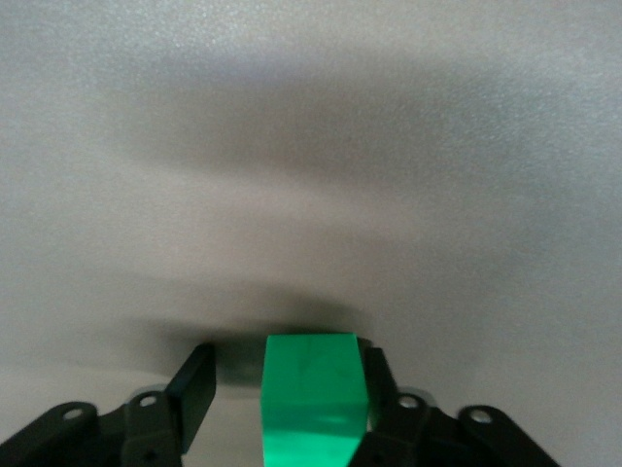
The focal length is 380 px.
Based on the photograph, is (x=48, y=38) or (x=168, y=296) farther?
(x=168, y=296)

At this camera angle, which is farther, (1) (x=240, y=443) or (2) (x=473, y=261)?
(1) (x=240, y=443)

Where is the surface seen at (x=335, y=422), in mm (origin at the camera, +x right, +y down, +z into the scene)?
(7, 58, 118)

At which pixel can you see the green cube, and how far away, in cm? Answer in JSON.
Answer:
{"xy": [313, 389], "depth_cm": 12.3}

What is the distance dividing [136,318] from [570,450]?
20.4cm

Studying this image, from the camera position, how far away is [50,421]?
101mm

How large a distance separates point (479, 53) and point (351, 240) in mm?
68

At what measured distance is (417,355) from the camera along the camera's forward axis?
0.15 m

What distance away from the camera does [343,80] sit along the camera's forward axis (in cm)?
11.0

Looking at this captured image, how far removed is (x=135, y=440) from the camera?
0.290 ft

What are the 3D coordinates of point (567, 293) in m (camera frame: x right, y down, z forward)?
(0.095, 0.021, 0.140)

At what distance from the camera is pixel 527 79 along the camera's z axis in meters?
0.11

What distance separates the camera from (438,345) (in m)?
0.15

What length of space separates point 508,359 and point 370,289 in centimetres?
6.8

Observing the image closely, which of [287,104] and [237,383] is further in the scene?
[237,383]

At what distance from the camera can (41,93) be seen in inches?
4.36

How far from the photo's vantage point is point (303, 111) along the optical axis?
0.11m

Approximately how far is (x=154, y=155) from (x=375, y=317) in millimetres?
97
